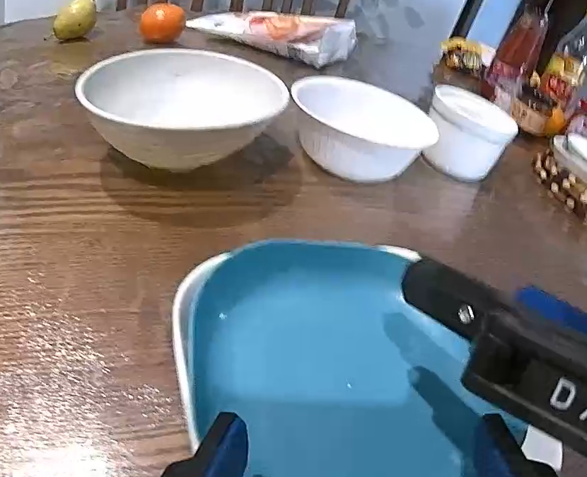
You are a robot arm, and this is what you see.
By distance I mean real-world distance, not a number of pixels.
[INFO] distance the spot at x=513, y=176 to the spot at x=105, y=197: 389 mm.
[INFO] distance the spot at x=555, y=348 to the spot at x=324, y=476: 87 mm.
[INFO] distance the spot at x=559, y=204 to the spot at x=346, y=67: 329 mm.
[INFO] the spot at x=324, y=476 range from camera: 126 mm.
[INFO] nearest to cam (the spot at x=559, y=204|the spot at x=105, y=197): The spot at x=105, y=197.
[INFO] farther target (the spot at x=513, y=176, the spot at x=346, y=67): The spot at x=346, y=67.
[INFO] the spot at x=305, y=225 depth estimate: 267 mm.
[INFO] depth reading for the spot at x=555, y=348: 79 mm.
